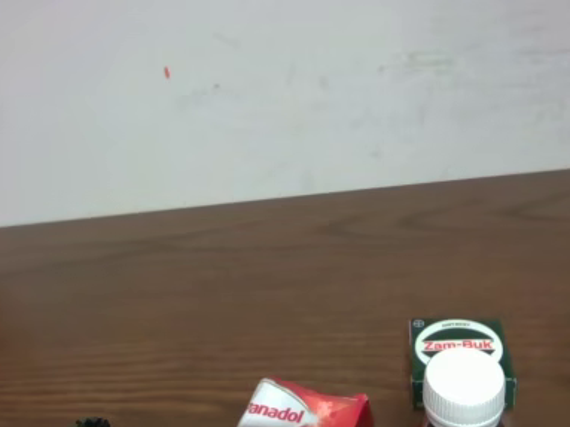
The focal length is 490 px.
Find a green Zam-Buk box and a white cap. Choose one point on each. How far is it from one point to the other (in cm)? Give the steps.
Green Zam-Buk box: at (436, 334), depth ≈ 32.9 cm
White cap: at (463, 393), depth ≈ 17.5 cm
Offset across the image ≈ 2.3 cm
Depth offset = 32.9 − 17.5 = 15.4 cm
Total distance = √(offset across the image² + depth offset²) = √(2.3² + 15.4²) = 15.6 cm
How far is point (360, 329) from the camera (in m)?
0.387
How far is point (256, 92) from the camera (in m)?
0.552
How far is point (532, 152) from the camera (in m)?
0.581
